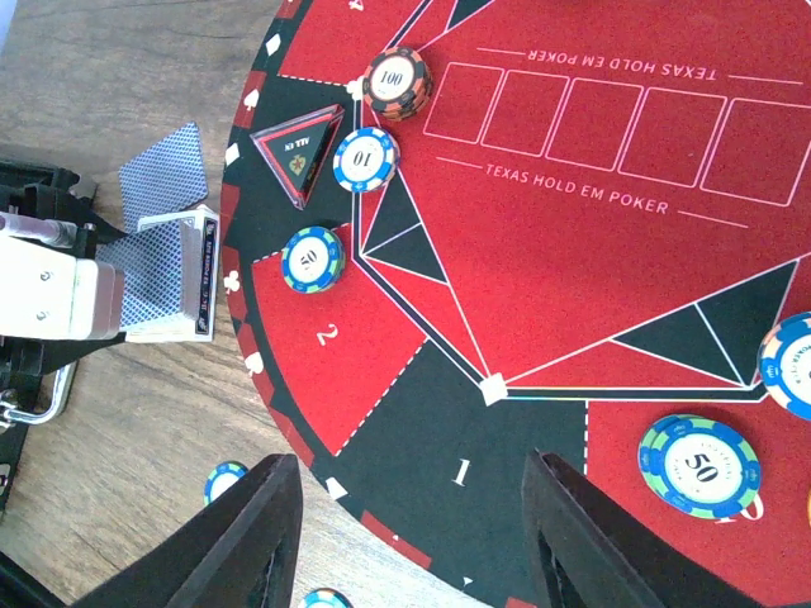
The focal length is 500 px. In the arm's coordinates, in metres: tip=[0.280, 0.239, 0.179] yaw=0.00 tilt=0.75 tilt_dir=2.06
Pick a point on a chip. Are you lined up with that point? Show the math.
Chip: pixel (783, 355)
Going straight down, the gripper lands at: (543, 436)
Gap right in the picture ≈ 0.095 m
Gap up in the picture ≈ 0.034 m
Picture right, in the arm's axes = (cos(yaw), sin(yaw)) = (cos(0.00), sin(0.00)) = (1.000, 0.000)
Picture up, in the arm's axes = (-sin(yaw), cos(yaw)) = (0.000, 1.000)
Move = gap right · picture right + gap up · picture up = 0.095 · (1.000, 0.000) + 0.034 · (0.000, 1.000) = (0.095, 0.034) m
Target = tip + move = (0.280, 0.239) + (0.095, 0.034) = (0.375, 0.273) m
Distance to move = √(0.095² + 0.034²) = 0.101 m
Lined up (within 0.02 m)? 0.101 ≥ 0.02, so no
